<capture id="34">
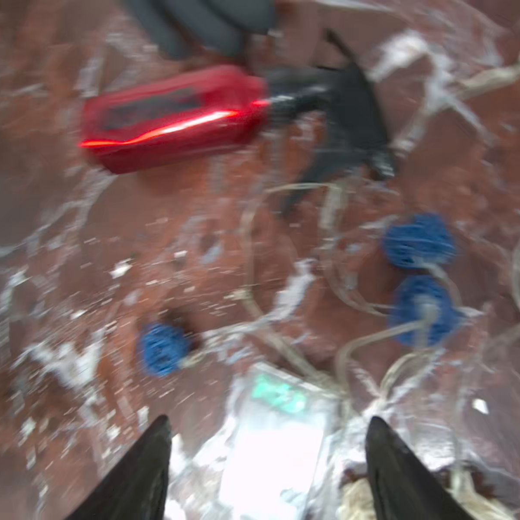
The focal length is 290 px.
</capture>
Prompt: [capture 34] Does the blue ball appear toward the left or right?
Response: Left.

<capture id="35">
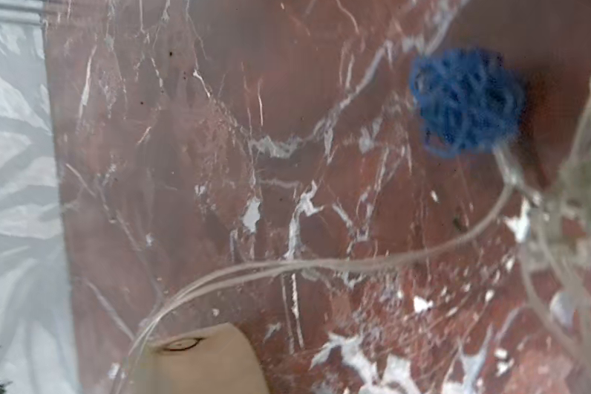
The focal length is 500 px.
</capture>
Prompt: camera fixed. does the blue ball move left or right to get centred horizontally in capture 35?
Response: Left.

